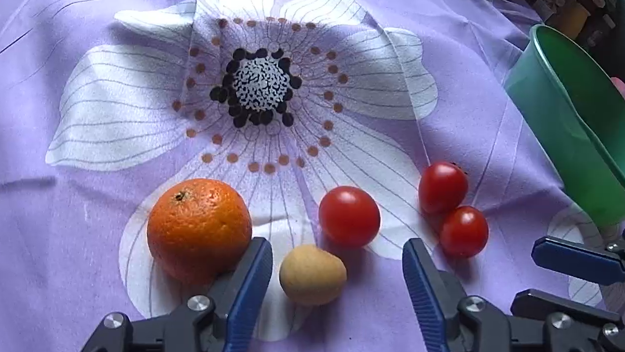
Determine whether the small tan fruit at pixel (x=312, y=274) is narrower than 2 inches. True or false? True.
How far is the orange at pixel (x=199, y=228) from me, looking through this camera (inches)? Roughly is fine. 4 inches.
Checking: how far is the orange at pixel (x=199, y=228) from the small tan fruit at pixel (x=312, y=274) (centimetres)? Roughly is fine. 4 centimetres.
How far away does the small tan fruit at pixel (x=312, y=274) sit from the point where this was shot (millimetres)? 108 millimetres.
